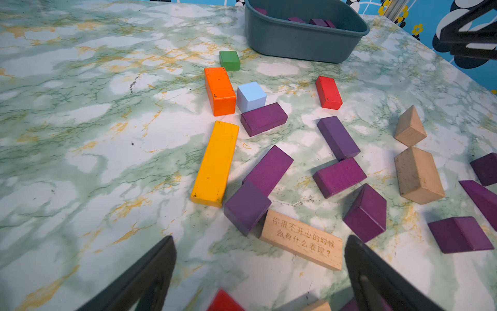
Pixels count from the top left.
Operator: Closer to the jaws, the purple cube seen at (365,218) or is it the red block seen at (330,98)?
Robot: purple cube
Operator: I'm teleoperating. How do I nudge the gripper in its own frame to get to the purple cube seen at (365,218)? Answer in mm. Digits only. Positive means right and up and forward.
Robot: +109, -53, +64
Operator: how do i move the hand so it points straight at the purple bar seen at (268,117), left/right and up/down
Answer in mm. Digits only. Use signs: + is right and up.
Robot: +16, +15
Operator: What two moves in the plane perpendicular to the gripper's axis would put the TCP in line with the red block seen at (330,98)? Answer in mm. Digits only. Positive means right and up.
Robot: +118, +25
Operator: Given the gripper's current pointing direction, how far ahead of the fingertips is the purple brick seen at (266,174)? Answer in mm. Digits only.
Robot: 93
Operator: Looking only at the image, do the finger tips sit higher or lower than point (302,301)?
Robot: higher
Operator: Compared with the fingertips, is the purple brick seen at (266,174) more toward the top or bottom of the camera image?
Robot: top
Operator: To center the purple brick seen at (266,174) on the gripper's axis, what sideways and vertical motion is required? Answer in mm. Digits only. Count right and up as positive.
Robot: +11, -23
